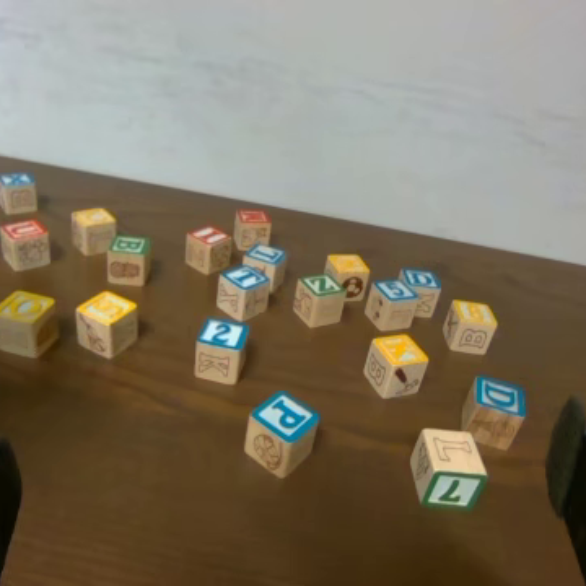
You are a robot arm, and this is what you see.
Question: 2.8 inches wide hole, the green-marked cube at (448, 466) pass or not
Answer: Yes

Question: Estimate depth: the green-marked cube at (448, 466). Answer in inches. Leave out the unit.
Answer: 11

